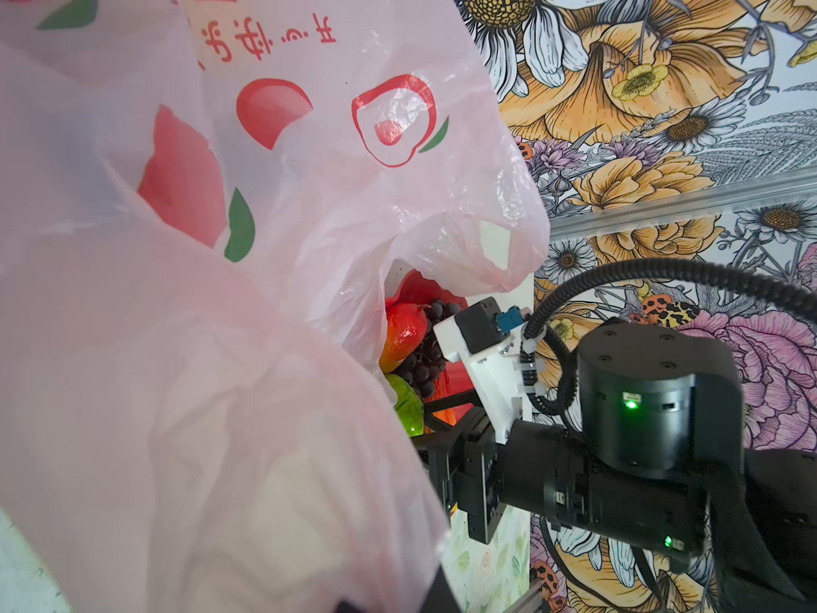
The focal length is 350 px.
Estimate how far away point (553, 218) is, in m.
0.86
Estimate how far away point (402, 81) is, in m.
0.21
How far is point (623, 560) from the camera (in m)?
0.65
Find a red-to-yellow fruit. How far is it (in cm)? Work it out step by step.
Location: (405, 315)
Edges: (401, 361), (410, 303)
Apparent span = √((410 - 401)² + (361 - 303)²) = 59 px
Physical span ≈ 5.3 cm
Distance from the camera = focal length × physical span / apparent span = 350 × 5.3 / 59 = 31.4 cm
